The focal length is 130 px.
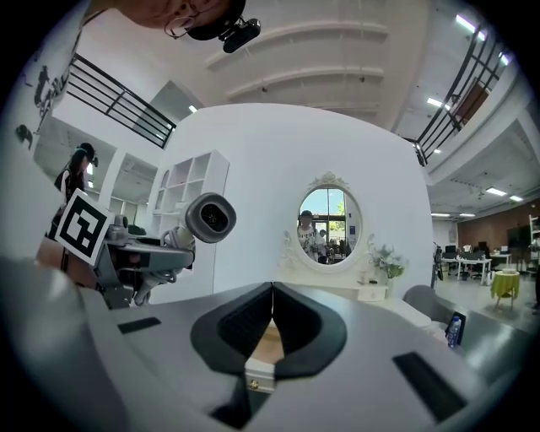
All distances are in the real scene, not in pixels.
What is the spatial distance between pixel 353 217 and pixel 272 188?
65.7cm

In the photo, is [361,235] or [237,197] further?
[237,197]

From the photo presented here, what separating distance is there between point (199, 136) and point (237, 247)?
6.174ft

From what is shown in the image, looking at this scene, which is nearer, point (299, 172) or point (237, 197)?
point (299, 172)

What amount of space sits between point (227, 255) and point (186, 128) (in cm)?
270.3

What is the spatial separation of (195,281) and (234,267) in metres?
0.364

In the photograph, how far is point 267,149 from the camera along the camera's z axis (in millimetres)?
1140

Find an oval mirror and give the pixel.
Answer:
[328, 223]

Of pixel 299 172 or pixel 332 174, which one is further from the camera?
pixel 299 172

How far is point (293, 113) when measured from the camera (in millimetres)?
1163

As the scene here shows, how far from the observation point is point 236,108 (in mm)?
1531

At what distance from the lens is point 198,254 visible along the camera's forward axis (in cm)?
96.7

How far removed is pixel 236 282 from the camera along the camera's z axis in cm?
99.6

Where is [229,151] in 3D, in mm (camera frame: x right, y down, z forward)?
(-482, -767, 1313)

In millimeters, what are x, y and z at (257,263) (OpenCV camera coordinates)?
(-113, 351, 959)

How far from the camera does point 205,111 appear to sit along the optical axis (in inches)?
73.91

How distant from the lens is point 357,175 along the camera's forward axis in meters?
0.819

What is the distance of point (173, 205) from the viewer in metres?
1.285
